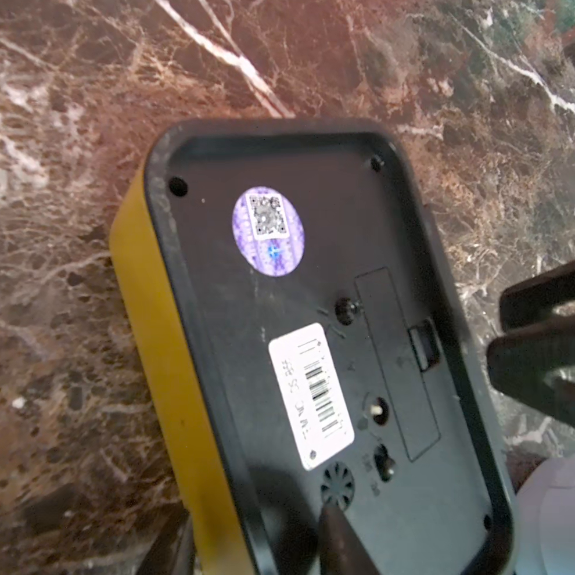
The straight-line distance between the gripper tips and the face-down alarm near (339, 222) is 8.4 centimetres.
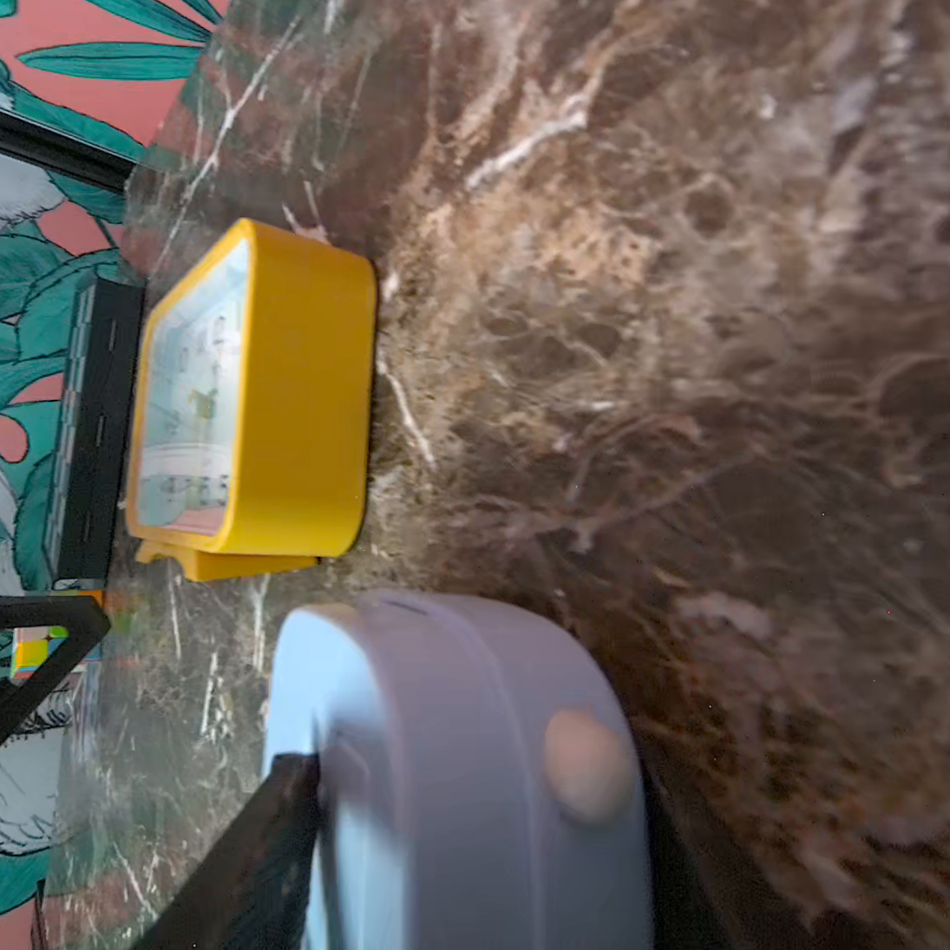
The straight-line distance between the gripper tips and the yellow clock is 11.5 centimetres.
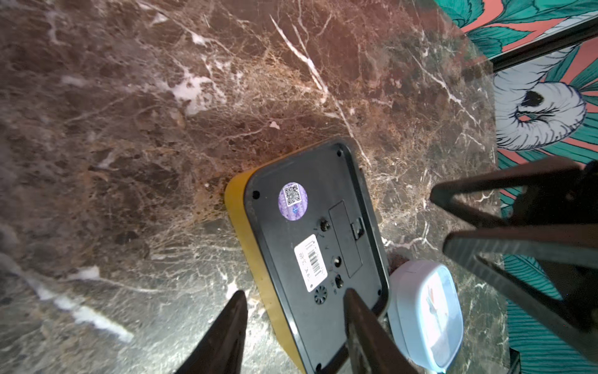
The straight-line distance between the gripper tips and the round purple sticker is 5.8 centimetres.
